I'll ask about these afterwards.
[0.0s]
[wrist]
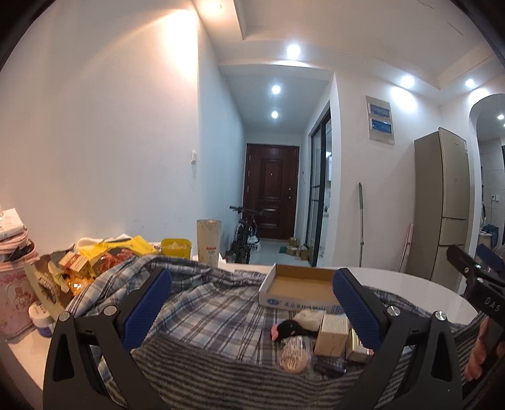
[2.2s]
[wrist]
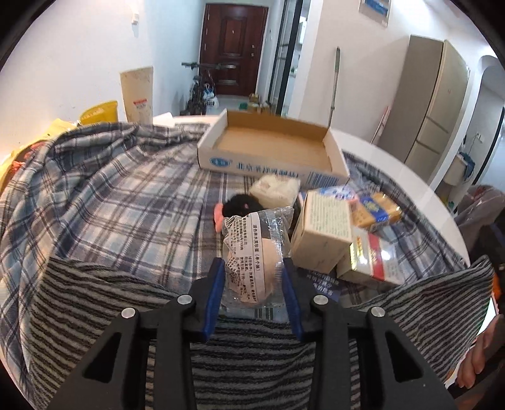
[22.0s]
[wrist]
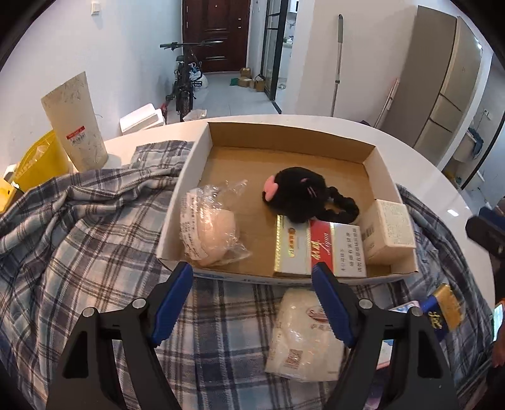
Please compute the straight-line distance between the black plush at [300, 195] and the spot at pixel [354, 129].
34.2 cm
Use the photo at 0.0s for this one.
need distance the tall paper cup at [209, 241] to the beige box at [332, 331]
45.5 cm
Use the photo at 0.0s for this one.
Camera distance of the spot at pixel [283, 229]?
436.6 cm
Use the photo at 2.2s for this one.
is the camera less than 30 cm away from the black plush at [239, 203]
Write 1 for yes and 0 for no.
1
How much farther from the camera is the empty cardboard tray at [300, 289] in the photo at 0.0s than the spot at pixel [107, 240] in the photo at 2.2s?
31.7 cm
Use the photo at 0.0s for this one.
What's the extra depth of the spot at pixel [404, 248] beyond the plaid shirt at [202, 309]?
117.3 cm
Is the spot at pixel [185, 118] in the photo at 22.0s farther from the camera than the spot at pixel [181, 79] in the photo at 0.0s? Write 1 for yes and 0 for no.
1
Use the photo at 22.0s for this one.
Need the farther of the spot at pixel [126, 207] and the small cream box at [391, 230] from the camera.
the spot at pixel [126, 207]
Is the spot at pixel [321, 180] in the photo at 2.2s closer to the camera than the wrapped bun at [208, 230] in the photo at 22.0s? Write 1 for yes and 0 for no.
0
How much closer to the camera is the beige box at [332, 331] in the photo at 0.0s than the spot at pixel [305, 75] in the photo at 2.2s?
101.8 cm
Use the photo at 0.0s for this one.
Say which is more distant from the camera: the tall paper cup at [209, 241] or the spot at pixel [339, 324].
the tall paper cup at [209, 241]
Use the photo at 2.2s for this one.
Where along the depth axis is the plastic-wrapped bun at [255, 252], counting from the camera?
11.4 cm
